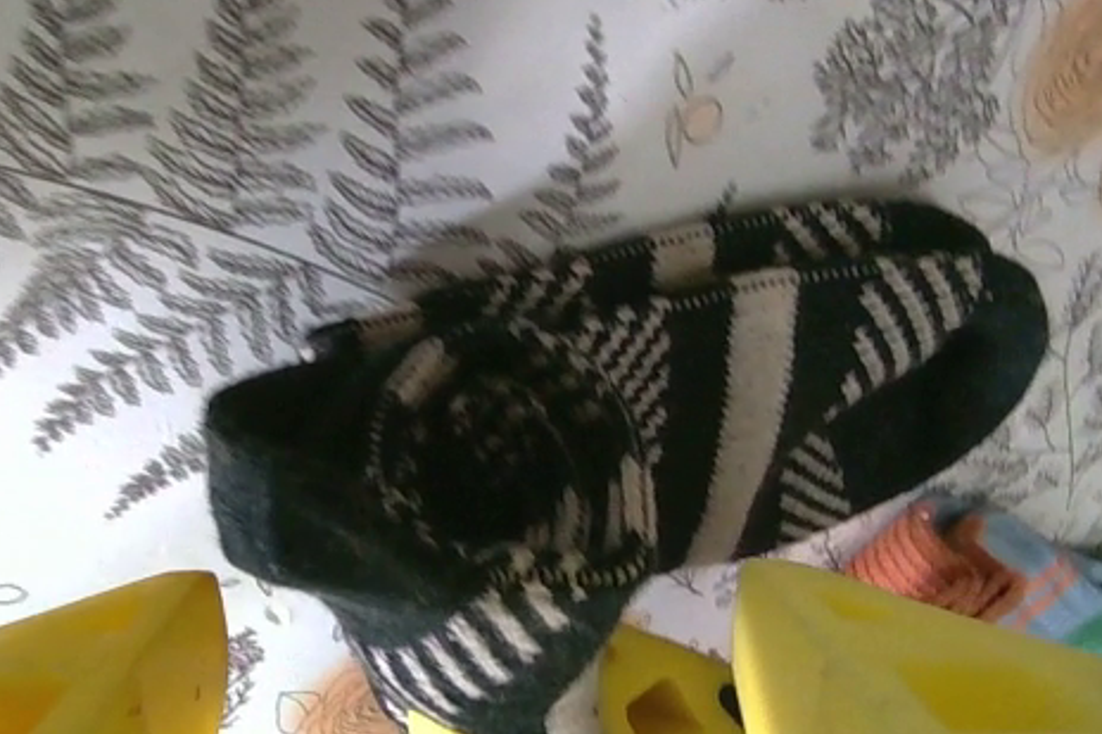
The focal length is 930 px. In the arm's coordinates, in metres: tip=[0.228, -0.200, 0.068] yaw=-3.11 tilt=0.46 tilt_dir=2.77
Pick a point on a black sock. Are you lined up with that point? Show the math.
Black sock: pixel (742, 383)
Spot straight below the gripper: (357, 381)
Offset right in the image ≈ 0.067 m
Offset up in the image ≈ -0.027 m
Image right, in the arm's axes = (cos(yaw), sin(yaw)) = (cos(-3.11), sin(-3.11)) = (-1.000, -0.032)
Image up, in the arm's axes = (-sin(yaw), cos(yaw)) = (0.032, -1.000)
Move = offset right * image right + offset up * image up = 0.067 * (-1.000, -0.032) + (-0.027) * (0.032, -1.000) = (-0.068, 0.025) m
Target = tip + move = (0.228, -0.200) + (-0.068, 0.025) = (0.160, -0.175) m
Length of the move = sqrt((-0.068)^2 + 0.025^2) = 0.072 m
Lined up (within 0.02 m)? 0.072 >= 0.02, so no
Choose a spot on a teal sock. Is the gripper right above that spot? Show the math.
Teal sock: pixel (1017, 580)
Spot straight below the gripper: (357, 381)
Offset right in the image ≈ 0.156 m
Offset up in the image ≈ -0.117 m
Image right, in the arm's axes = (cos(yaw), sin(yaw)) = (cos(-3.11), sin(-3.11)) = (-1.000, -0.032)
Image up, in the arm's axes = (-sin(yaw), cos(yaw)) = (0.032, -1.000)
Move = offset right * image right + offset up * image up = 0.156 * (-1.000, -0.032) + (-0.117) * (0.032, -1.000) = (-0.160, 0.112) m
Target = tip + move = (0.228, -0.200) + (-0.160, 0.112) = (0.068, -0.088) m
Length of the move = sqrt((-0.160)^2 + 0.112^2) = 0.195 m
Lined up (within 0.02 m)? 0.195 >= 0.02, so no
